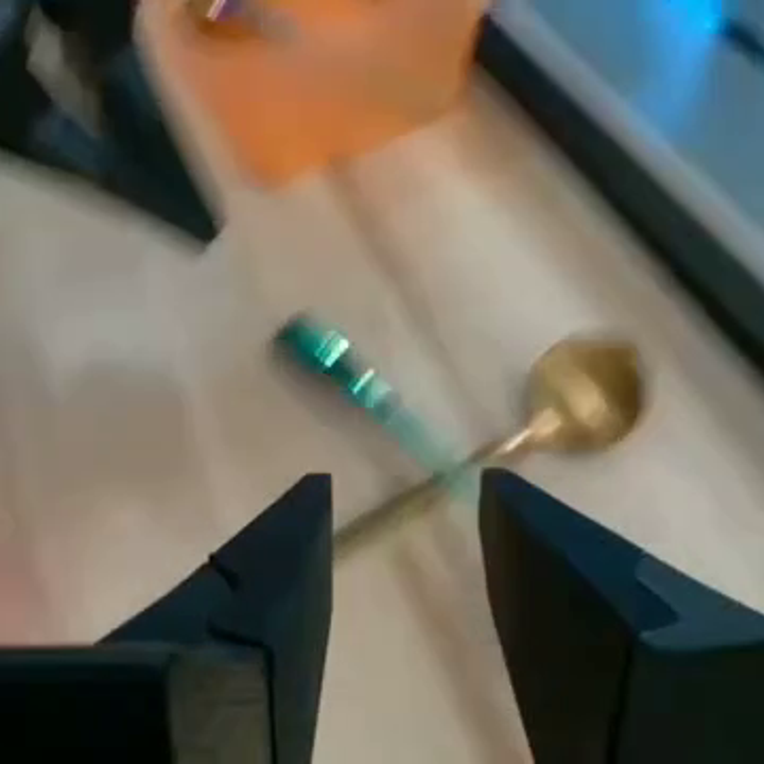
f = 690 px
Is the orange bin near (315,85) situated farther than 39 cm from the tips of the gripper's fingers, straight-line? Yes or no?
No

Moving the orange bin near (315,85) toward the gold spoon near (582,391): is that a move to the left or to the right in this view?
Right

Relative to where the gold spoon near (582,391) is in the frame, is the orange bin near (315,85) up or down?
Up

